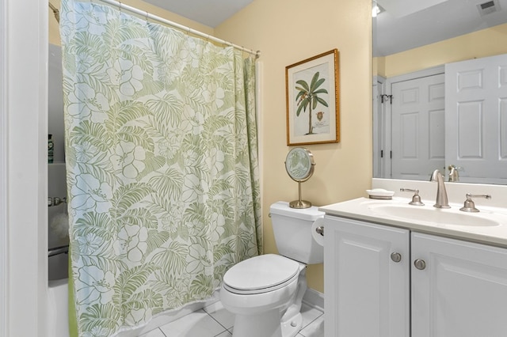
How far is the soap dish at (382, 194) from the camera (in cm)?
135.3
